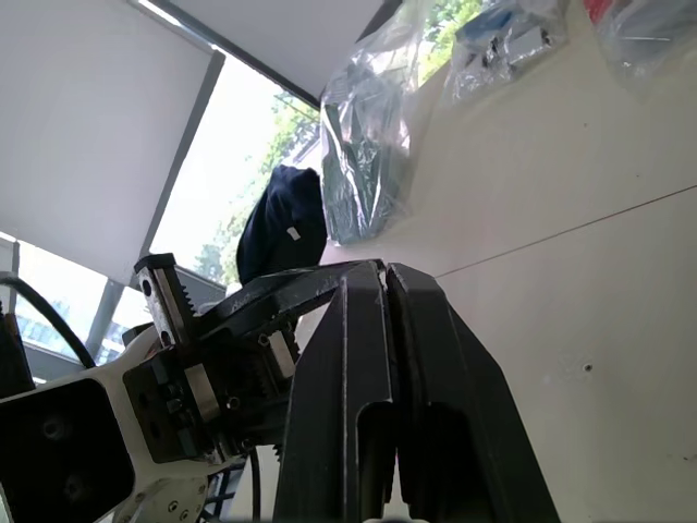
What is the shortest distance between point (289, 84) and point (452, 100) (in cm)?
57.2

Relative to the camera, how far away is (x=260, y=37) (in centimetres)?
88.6

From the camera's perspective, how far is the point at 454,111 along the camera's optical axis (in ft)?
1.55

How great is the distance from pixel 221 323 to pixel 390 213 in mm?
377

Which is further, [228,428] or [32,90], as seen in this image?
[32,90]

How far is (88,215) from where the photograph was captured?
4.237 ft

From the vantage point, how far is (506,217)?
325mm

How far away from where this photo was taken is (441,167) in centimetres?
45.2

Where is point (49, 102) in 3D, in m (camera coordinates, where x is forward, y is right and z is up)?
(1.031, -0.714, 0.382)

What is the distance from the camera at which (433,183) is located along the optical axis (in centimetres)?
45.2

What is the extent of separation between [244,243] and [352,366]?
100.6 centimetres

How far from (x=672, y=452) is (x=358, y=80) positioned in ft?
1.60

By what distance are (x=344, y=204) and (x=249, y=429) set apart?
1.373ft

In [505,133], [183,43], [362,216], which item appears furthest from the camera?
[183,43]

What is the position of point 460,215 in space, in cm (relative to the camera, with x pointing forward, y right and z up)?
(38.7, 10.6, 4.1)

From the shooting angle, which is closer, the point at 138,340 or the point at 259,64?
the point at 138,340

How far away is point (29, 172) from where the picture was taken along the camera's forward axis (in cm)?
119.2

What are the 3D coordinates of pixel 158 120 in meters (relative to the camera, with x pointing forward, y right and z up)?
(1.038, -0.450, 0.340)

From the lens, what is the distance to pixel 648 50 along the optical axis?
0.26 meters

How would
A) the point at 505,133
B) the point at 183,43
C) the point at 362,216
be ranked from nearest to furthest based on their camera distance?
the point at 505,133 → the point at 362,216 → the point at 183,43

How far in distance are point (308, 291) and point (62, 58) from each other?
112.3cm

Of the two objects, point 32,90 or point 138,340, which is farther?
point 32,90

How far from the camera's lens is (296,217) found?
950mm
